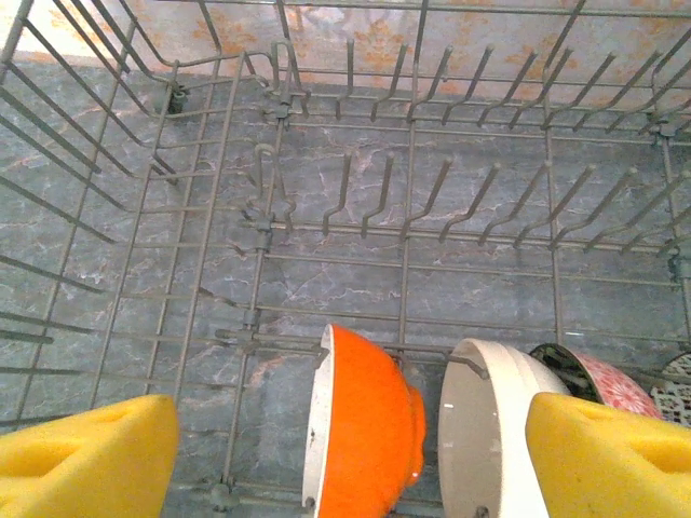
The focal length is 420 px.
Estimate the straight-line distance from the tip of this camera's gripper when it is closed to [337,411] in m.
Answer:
0.105

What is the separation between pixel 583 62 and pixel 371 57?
18.0 centimetres

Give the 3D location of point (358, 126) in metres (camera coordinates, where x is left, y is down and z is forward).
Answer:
(-0.008, -0.119, 0.389)

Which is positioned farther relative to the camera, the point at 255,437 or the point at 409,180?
the point at 409,180

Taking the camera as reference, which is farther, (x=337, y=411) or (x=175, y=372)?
(x=175, y=372)

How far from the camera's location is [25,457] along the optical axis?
0.228 ft

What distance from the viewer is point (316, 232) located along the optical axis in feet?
1.181

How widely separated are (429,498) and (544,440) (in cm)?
24.6

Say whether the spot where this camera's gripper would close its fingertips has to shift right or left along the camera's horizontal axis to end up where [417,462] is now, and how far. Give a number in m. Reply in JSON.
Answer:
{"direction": "right", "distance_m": 0.035}

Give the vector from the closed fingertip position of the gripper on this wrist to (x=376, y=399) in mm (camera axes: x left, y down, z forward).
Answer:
(-12, 35, 112)

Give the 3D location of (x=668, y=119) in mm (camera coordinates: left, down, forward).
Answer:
(-275, -118, 361)

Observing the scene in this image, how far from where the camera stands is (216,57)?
1.252 ft

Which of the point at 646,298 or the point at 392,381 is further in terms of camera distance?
the point at 646,298

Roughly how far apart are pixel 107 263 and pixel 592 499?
38.2cm

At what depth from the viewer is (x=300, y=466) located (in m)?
0.303

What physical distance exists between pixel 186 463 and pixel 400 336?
0.183 metres

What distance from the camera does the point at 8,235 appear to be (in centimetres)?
37.0

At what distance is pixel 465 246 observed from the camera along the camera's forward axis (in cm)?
35.1

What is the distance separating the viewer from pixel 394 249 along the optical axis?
0.352 metres

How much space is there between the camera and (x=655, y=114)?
0.363 meters

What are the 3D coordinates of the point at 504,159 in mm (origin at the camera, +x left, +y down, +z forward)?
(-138, -86, 374)

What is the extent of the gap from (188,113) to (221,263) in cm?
14.5

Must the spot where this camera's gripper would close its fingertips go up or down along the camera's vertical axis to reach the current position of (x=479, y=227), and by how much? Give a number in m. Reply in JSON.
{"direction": "up", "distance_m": 0.059}

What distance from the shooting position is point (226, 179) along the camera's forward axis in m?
0.378

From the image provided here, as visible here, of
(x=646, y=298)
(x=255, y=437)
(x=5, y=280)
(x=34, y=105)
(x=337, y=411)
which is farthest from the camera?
(x=34, y=105)

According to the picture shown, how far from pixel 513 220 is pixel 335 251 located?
0.153 m

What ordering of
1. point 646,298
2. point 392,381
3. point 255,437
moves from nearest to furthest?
point 392,381, point 255,437, point 646,298
